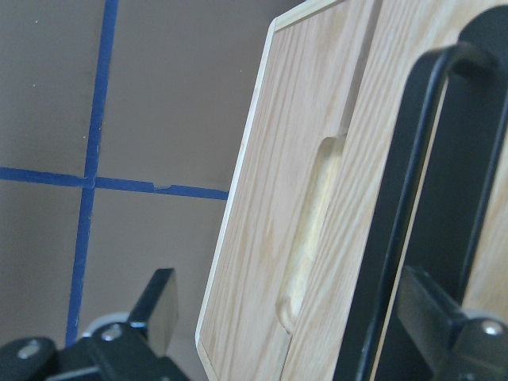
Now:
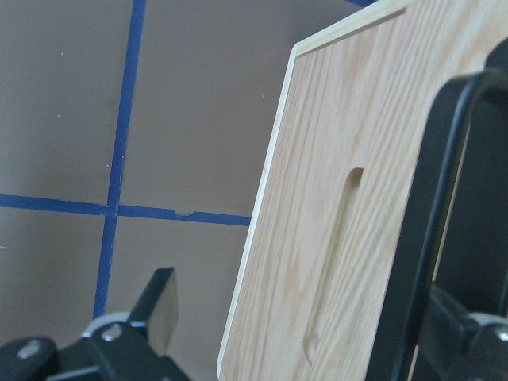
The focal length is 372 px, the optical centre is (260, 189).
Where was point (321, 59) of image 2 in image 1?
[297, 33]
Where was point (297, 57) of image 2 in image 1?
[275, 32]
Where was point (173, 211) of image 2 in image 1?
[151, 184]
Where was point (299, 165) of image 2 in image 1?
[275, 138]
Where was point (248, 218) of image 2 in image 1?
[225, 192]
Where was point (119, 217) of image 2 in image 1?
[96, 189]
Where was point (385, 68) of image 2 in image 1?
[356, 40]
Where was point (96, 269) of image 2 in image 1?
[74, 241]
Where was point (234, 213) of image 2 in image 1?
[211, 187]
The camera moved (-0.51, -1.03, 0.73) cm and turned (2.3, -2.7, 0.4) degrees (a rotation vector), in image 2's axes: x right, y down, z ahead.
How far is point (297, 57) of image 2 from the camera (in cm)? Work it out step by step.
Match in image 1: (275, 32)
Lens distortion: small
With the camera's turn undone = (275, 32) rotated by (-2.3, 2.7, -0.4) degrees = (291, 49)
Parallax in y = 49 − 57 = -8 px, too small to triangulate
Depth by eye ≈ 33.6 cm
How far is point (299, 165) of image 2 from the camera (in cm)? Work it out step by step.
Match in image 1: (275, 138)
Lens distortion: small
With the camera's turn undone = (275, 138) rotated by (-2.3, 2.7, -0.4) degrees = (292, 153)
Parallax in y = 153 − 165 = -12 px
Pixels from centre = 153 − 189 = -36 px
Depth = (focal length × move down − pixels from centre × move ahead) / parallax = (372 × (-1.03) − (-36) × 0.73) / (-12) = (-383.16 − (-26.28)) / (-12) = -356.88 / (-12) = 29.7 cm
